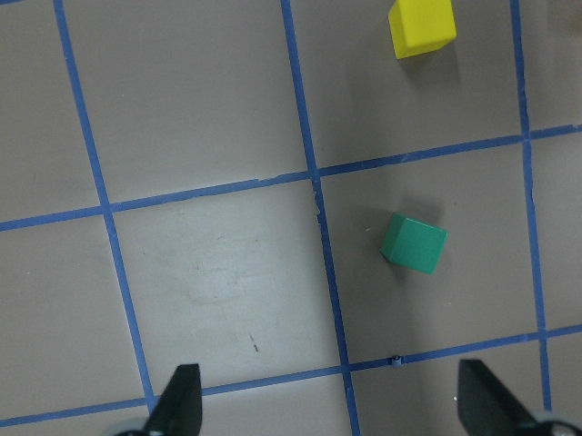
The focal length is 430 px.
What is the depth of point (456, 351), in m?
0.53
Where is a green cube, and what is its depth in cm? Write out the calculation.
Pixel: (413, 244)
Edges: (385, 234), (440, 254)
Apparent span = sqrt((440 - 385)**2 + (254 - 234)**2) = 59 px
Real span ~ 6.3 cm
Depth = focal length * real span / apparent span = 430 * 6.3 / 59 = 45.9 cm
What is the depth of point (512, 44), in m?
0.45
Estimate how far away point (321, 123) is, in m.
0.47
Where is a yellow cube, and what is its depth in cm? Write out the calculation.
Pixel: (423, 27)
Edges: (391, 30), (453, 18)
Apparent span = sqrt((453 - 391)**2 + (30 - 18)**2) = 63 px
Real span ~ 6.0 cm
Depth = focal length * real span / apparent span = 430 * 6.0 / 63 = 41.0 cm
